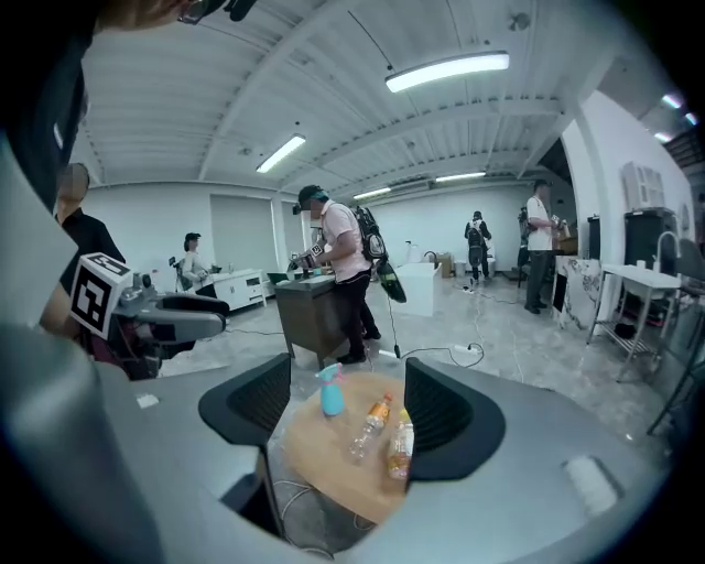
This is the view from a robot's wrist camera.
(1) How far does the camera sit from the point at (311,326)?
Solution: 1.25 m
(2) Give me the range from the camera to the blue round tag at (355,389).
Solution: Not found
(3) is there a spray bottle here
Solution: Yes
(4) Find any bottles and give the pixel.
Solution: (372,424)
